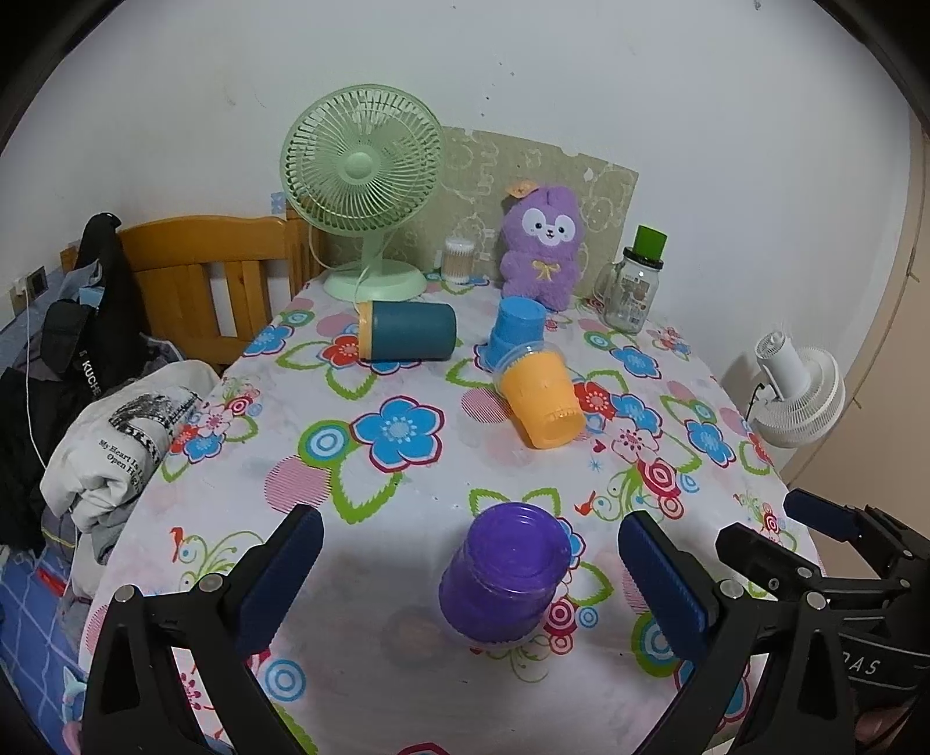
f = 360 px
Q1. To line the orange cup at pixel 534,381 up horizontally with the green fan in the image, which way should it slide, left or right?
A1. left

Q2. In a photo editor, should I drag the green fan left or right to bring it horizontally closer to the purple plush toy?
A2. right

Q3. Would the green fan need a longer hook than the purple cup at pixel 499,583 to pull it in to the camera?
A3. yes

